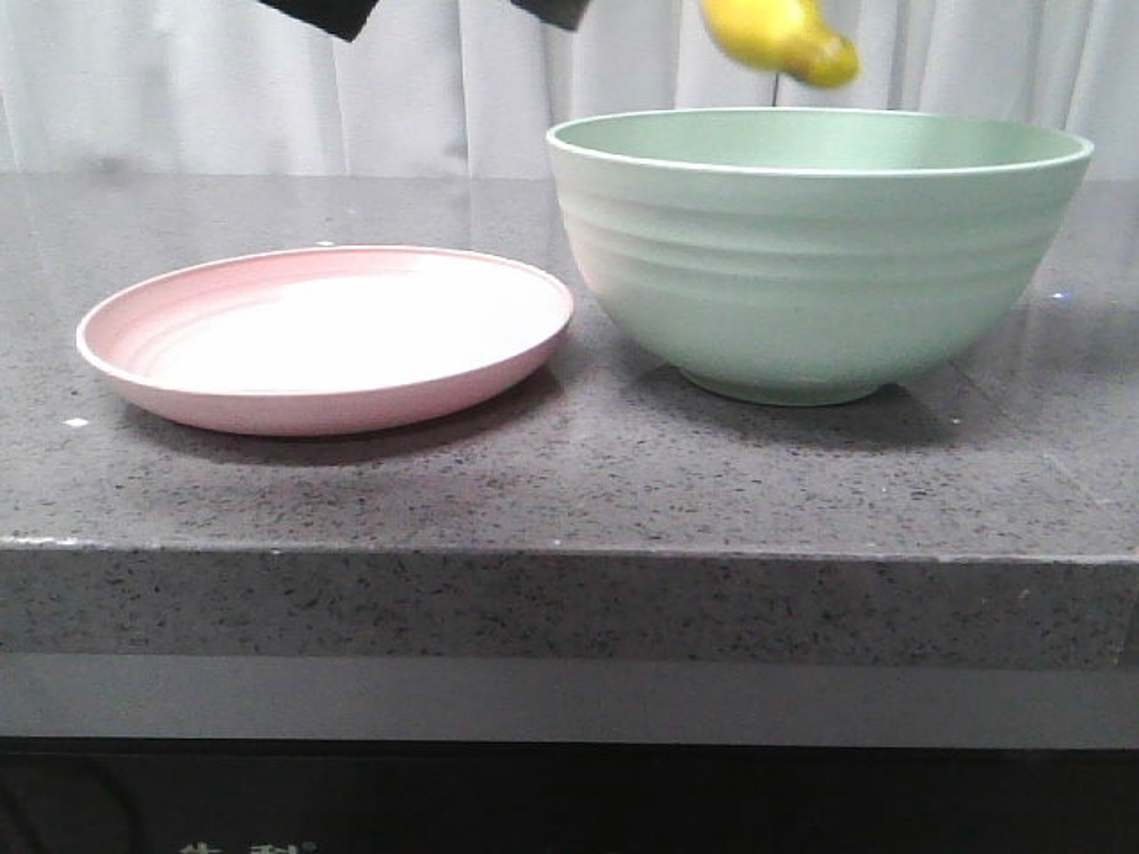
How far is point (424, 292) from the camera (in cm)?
45.4
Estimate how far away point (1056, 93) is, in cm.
82.6
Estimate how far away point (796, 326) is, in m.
0.280
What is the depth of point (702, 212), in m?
0.268
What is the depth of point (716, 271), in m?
0.277
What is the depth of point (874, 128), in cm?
41.5
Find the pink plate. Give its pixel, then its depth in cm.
(209, 344), 40.0 cm
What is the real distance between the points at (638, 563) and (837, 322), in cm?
10.1
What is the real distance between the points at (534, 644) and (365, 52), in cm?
68.9
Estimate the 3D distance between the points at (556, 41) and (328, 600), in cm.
71.0
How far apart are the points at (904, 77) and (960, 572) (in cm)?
71.6
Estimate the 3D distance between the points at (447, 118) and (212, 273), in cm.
45.1
